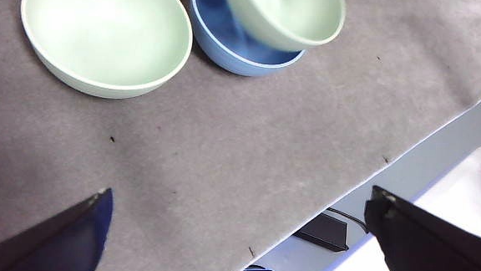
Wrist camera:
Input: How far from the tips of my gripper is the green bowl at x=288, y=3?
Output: The green bowl at x=288, y=3 is 354 millimeters away.
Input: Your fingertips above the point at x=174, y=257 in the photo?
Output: Yes.
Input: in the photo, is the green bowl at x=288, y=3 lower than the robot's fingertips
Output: No.
